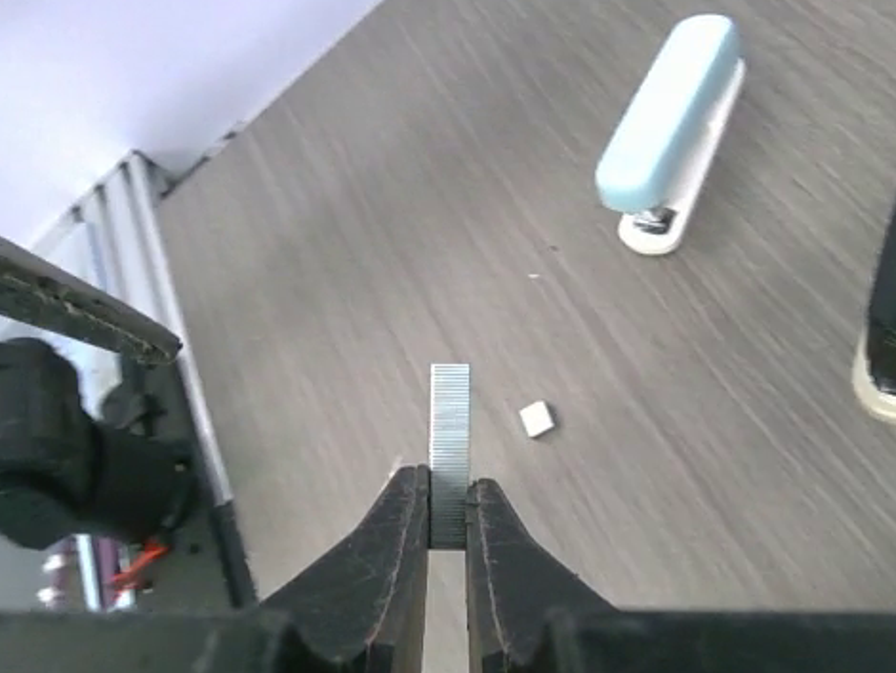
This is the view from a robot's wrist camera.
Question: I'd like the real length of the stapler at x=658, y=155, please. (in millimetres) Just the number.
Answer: 105

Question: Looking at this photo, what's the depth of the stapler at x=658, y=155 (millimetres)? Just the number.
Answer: 305

